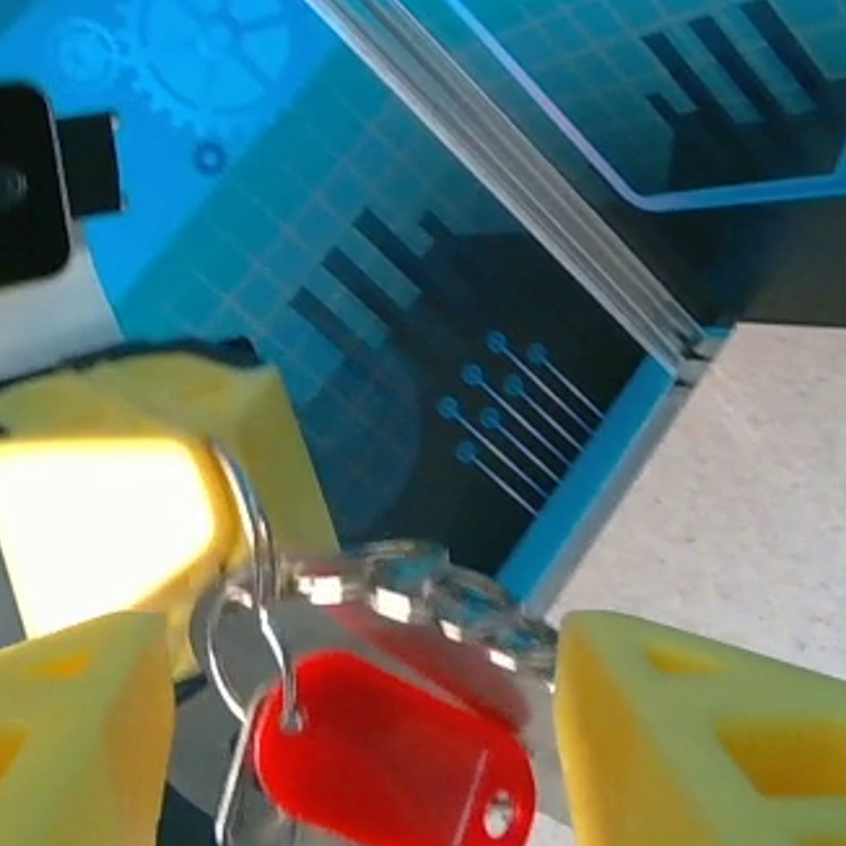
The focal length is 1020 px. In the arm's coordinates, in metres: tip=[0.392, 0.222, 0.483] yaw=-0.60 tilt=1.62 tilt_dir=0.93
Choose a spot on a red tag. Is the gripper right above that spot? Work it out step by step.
Red tag: at (421, 779)
Going straight down, the gripper lands: below the image
Offset right in the image ≈ -0.011 m
Offset up in the image ≈ 0.008 m
Image right, in the arm's axes = (cos(yaw), sin(yaw)) = (cos(-0.60), sin(-0.60)) = (0.825, -0.565)
Image up, in the arm's axes = (-sin(yaw), cos(yaw)) = (0.565, 0.825)
Move = offset right × image right + offset up × image up = -0.011 × (0.825, -0.565) + 0.008 × (0.565, 0.825) = (-0.005, 0.013) m
Target = tip + move = (0.392, 0.222) + (-0.005, 0.013) = (0.387, 0.235) m
Distance to move = √((-0.005)² + 0.013²) = 0.014 m
Lined up (within 0.02 m)? 0.014 < 0.02, so yes
